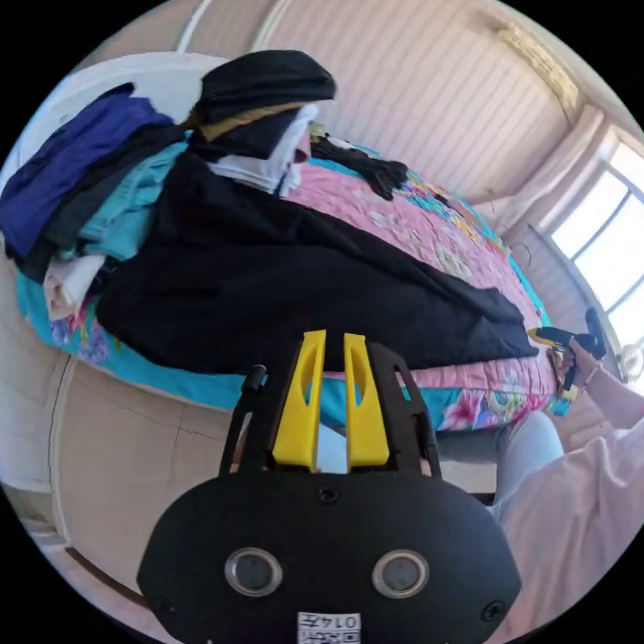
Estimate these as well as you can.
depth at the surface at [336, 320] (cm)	33.6
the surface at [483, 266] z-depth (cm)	77.2
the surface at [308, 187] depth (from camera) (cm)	60.4
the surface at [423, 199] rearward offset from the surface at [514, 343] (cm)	57.8
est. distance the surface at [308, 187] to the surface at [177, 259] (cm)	50.3
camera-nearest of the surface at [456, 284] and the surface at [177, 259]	surface at [177, 259]
